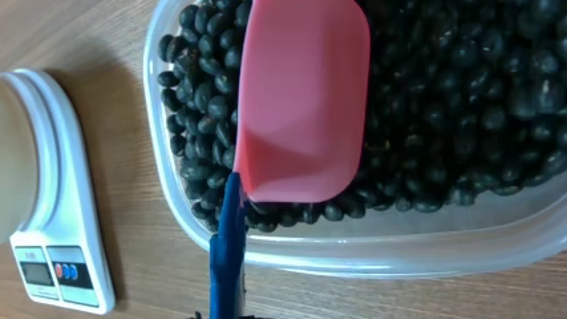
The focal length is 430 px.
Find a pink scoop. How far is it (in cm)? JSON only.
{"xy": [307, 44], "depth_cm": 12.8}
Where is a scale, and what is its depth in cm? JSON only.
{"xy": [56, 242], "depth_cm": 37.7}
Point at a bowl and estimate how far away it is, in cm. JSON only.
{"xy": [495, 235], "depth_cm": 11.2}
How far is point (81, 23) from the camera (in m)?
0.342
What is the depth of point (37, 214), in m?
0.353
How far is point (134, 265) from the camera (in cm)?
34.1
